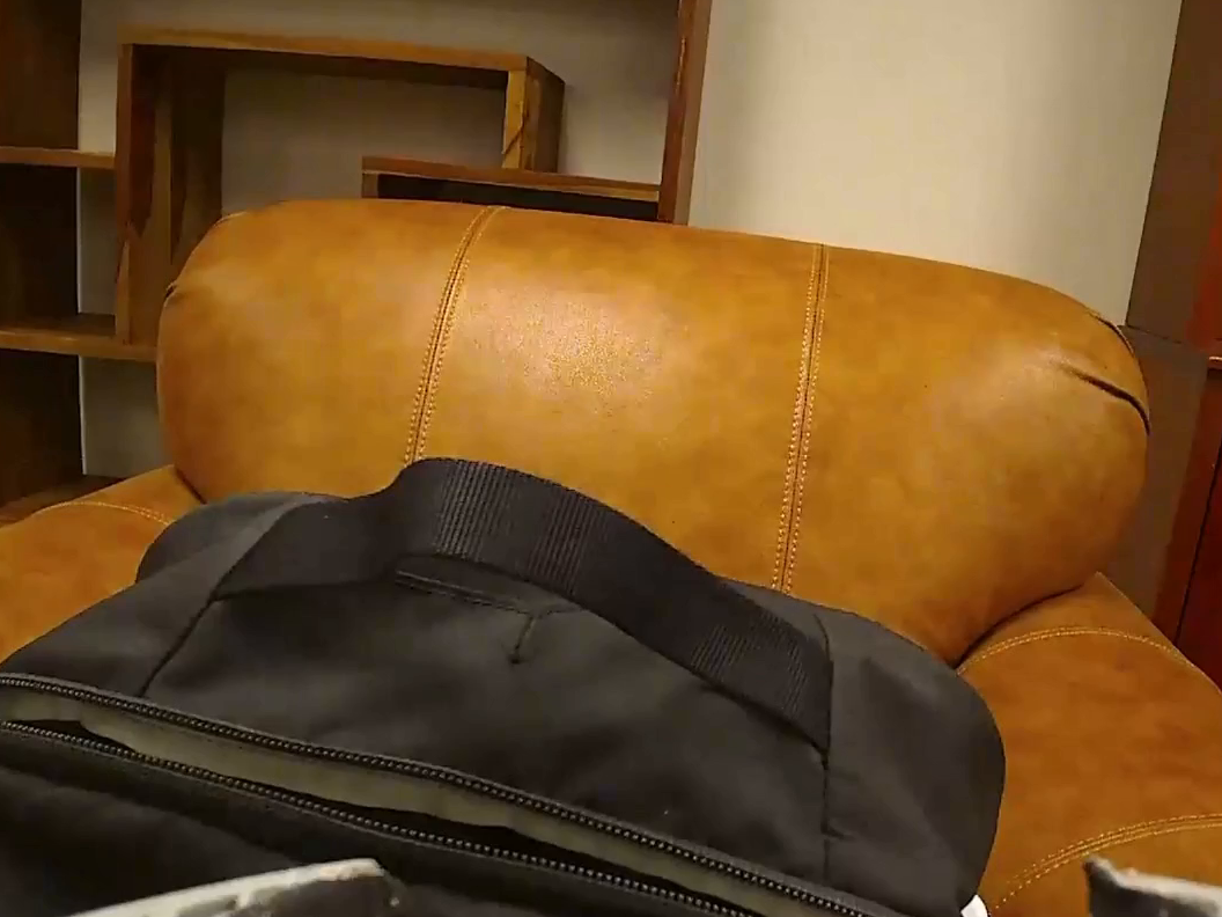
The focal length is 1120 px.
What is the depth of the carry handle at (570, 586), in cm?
25.4
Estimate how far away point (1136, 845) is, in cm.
56.9
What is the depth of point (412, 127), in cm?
181.6
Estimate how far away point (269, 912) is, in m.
0.093
